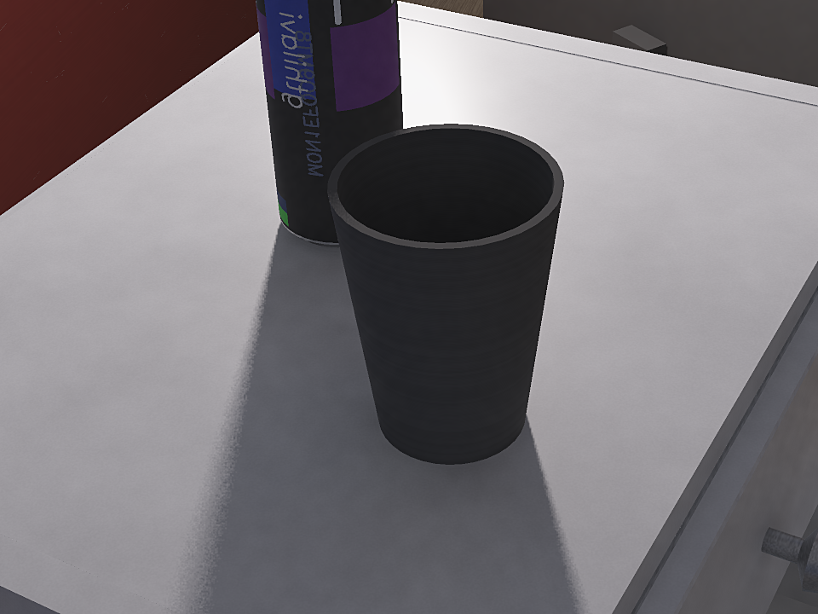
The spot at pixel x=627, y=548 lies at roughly 44.0 cm from the camera.
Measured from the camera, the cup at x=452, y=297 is 42.2 cm away.
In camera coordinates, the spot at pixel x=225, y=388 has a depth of 51.0 cm.
